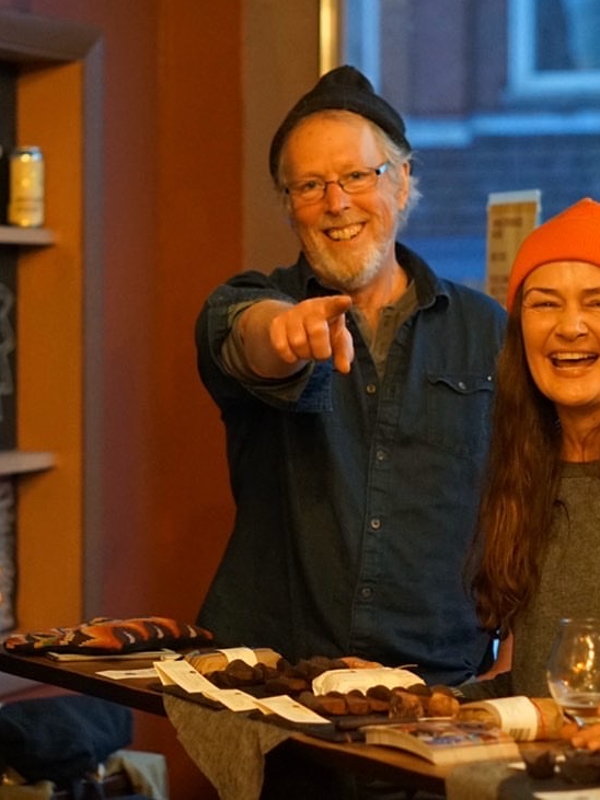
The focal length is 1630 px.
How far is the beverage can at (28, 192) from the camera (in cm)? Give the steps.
Edge pixels: (27, 146), (26, 228)
Real size: about 19.4 cm
Size in pixels = sqrt((27 - 26)^2 + (228 - 146)^2) = 82 px
Distance = focal length * real size / size in pixels = 1630 * 19.4 / 82 = 385.6 cm
